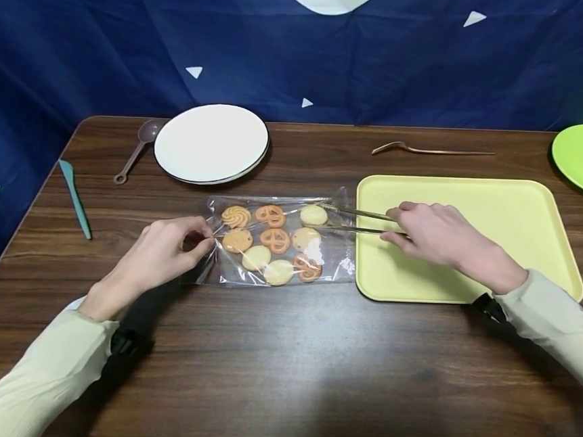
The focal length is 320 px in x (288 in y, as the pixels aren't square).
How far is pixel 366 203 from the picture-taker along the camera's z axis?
0.475 metres

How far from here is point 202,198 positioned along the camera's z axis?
528mm

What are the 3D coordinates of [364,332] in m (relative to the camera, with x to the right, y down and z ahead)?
(0.093, 0.162, 0.399)

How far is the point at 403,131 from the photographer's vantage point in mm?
568

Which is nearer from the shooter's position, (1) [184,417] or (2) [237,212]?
(1) [184,417]

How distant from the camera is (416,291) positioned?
414 millimetres

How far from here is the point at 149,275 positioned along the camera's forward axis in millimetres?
371

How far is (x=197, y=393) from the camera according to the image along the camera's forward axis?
1.283 ft

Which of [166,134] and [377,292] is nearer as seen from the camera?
[377,292]

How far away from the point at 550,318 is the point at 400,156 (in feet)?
1.167

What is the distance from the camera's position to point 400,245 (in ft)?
1.211

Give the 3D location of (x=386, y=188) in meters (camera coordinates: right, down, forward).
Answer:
(0.145, -0.051, 0.470)

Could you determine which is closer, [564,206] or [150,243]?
[150,243]

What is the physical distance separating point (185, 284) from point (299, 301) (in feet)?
0.513

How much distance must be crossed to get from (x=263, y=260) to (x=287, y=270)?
0.038 meters

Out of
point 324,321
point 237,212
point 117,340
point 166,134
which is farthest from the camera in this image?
point 166,134

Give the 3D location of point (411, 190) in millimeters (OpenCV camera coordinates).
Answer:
(181, -47, 461)

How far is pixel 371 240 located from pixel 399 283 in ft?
0.257

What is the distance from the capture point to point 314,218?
0.485 metres

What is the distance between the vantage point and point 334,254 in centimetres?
45.9

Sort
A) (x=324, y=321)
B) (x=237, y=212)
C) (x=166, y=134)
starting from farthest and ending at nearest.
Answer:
(x=166, y=134), (x=237, y=212), (x=324, y=321)

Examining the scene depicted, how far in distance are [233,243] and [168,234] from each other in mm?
108

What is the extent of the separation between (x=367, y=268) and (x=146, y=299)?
0.981 ft
